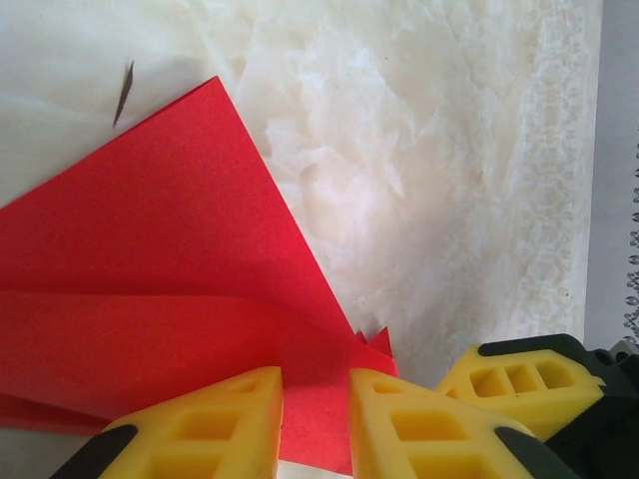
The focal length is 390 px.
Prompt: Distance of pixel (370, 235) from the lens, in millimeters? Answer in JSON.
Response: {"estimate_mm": 142}

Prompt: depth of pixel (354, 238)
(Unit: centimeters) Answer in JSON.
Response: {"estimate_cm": 13.5}

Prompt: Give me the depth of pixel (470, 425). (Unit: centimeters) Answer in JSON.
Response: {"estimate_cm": 6.4}

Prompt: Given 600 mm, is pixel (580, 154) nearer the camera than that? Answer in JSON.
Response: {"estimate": true}

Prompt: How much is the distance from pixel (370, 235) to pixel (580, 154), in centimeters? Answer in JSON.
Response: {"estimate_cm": 39.4}

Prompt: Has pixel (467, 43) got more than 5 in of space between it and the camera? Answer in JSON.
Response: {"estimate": true}

